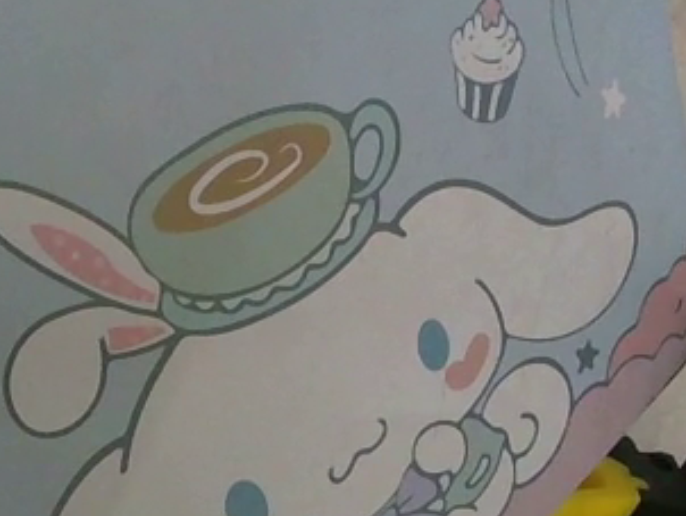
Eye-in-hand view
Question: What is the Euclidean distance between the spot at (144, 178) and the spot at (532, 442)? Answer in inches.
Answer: 3.2 in

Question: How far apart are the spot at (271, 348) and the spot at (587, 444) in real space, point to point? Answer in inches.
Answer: 2.8 in

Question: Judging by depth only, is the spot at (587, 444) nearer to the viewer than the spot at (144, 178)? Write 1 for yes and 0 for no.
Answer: 0

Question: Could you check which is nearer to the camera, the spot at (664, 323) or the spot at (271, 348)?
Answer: the spot at (271, 348)

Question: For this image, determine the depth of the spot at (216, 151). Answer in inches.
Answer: 3.8 in

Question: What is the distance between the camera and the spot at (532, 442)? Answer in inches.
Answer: 5.6 in

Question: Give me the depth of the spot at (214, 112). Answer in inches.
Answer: 3.8 in

